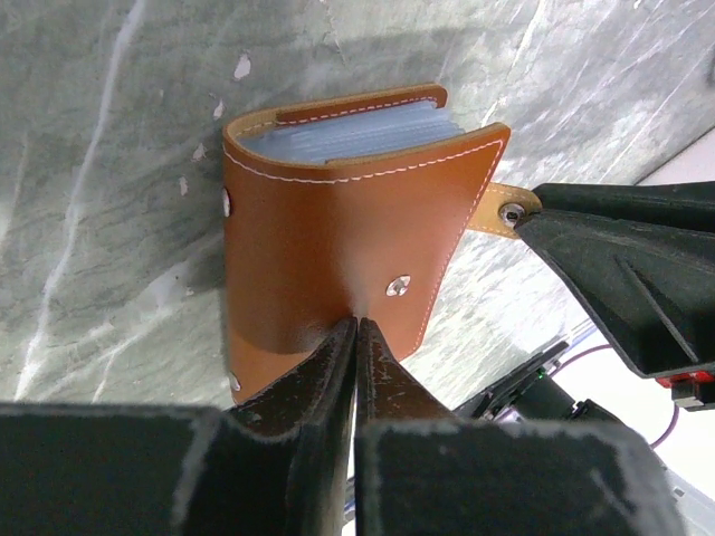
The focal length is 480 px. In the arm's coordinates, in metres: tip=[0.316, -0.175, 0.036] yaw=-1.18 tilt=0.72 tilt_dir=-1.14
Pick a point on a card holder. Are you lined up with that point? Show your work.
Card holder: at (346, 226)
Where the gripper would land if lowered straight down: (304, 274)
Offset right in the image ≈ -0.004 m
Offset up in the image ≈ 0.049 m
Image right, in the arm's axes = (cos(yaw), sin(yaw)) = (cos(-1.18), sin(-1.18)) = (0.381, -0.925)
Image up, in the arm's axes = (-sin(yaw), cos(yaw)) = (0.925, 0.381)
Move = offset right × image right + offset up × image up = -0.004 × (0.381, -0.925) + 0.049 × (0.925, 0.381) = (0.044, 0.022) m
New position = tip + move = (0.316, -0.175) + (0.044, 0.022) = (0.360, -0.153) m
Length of the move = √(0.044² + 0.022²) = 0.049 m
Lined up (within 0.02 m)? 0.049 ≥ 0.02, so no
